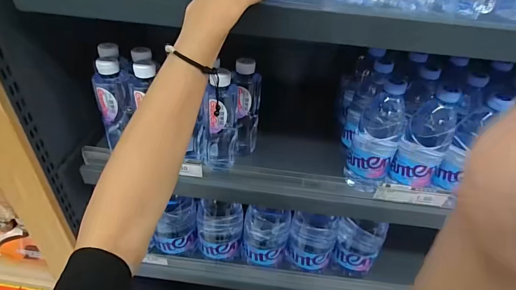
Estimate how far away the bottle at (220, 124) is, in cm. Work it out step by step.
Edges: (221, 67), (219, 170)
Actual span: about 17.1 cm
Apparent span = sqrt((221 - 219)^2 + (170 - 67)^2) = 103 px
Focal length: about 320 px
Depth = focal length * actual span / apparent span = 320 * 17.1 / 103 = 53.1 cm
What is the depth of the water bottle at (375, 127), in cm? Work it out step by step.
Edges: (400, 79), (357, 189)
Actual span: about 18.9 cm
Apparent span = sqrt((400 - 357)^2 + (189 - 79)^2) = 118 px
Depth = focal length * actual span / apparent span = 320 * 18.9 / 118 = 51.3 cm
